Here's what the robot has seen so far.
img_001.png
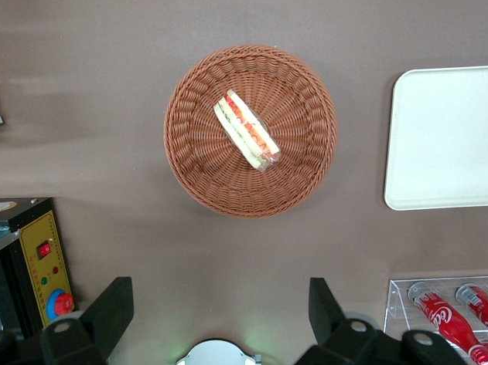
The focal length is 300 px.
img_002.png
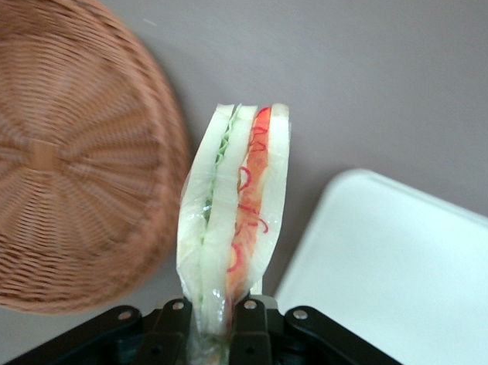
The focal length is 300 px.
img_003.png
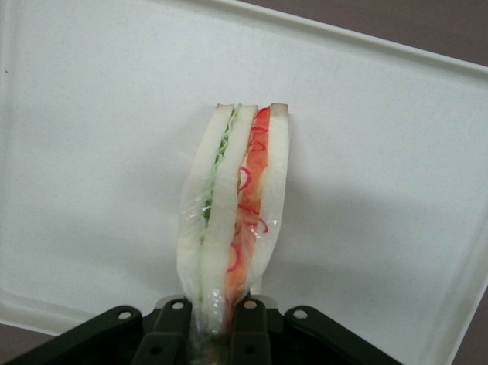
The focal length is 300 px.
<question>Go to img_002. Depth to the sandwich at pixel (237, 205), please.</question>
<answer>137 millimetres.</answer>
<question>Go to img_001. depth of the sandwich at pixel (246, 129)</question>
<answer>467 millimetres.</answer>
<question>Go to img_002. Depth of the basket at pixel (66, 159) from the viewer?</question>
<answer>288 millimetres.</answer>
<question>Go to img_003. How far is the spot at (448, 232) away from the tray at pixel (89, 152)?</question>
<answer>267 millimetres.</answer>
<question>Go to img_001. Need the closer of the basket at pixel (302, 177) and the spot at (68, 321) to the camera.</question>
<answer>The spot at (68, 321).</answer>
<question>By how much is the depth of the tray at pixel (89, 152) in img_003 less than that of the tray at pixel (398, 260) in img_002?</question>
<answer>86 millimetres.</answer>
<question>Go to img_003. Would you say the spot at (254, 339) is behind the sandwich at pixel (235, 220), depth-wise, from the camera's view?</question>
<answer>Nope.</answer>
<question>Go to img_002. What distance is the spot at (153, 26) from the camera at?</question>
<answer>271 millimetres.</answer>
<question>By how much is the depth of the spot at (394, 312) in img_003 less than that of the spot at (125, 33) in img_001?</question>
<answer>283 millimetres.</answer>
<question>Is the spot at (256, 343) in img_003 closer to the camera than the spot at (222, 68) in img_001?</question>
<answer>Yep.</answer>
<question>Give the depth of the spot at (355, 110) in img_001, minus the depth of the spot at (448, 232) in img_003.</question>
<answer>335 millimetres.</answer>
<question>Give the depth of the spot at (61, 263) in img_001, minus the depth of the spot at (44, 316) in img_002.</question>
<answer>252 millimetres.</answer>
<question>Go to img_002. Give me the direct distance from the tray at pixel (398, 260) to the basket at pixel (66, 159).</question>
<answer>345 millimetres.</answer>
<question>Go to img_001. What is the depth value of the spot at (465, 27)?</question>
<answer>513 millimetres.</answer>
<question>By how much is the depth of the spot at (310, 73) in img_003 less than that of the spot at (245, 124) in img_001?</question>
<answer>269 millimetres.</answer>
